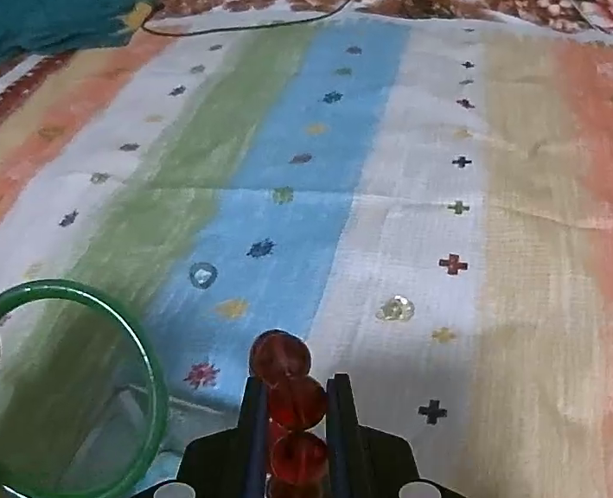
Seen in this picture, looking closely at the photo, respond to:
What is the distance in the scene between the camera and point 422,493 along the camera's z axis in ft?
0.248

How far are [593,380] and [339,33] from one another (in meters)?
0.557

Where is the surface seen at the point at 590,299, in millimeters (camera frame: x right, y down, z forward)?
(192, 33, 323)

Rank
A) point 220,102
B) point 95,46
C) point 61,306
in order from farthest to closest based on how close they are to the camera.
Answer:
point 95,46 → point 220,102 → point 61,306

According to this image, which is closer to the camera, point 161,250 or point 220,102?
point 161,250

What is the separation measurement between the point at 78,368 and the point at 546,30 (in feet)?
2.313

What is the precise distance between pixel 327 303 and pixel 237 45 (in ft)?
1.533

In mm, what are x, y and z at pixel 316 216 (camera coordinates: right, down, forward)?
(8, -25, 416)

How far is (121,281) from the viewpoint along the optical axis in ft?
1.268

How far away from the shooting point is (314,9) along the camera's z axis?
75.9 cm

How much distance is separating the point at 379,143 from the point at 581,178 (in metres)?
0.185

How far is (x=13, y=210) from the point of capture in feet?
1.551

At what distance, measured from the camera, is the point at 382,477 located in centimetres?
8.5

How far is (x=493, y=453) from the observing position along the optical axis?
0.260 m

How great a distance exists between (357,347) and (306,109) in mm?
299

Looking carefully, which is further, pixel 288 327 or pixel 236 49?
pixel 236 49

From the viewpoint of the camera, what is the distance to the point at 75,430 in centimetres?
29.1

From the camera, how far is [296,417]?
0.382 feet

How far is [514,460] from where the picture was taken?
0.255 meters

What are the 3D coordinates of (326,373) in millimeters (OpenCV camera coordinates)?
(12, 74, 314)

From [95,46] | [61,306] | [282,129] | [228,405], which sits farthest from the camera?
[95,46]

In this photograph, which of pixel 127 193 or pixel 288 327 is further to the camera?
pixel 127 193

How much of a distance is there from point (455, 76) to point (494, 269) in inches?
11.75
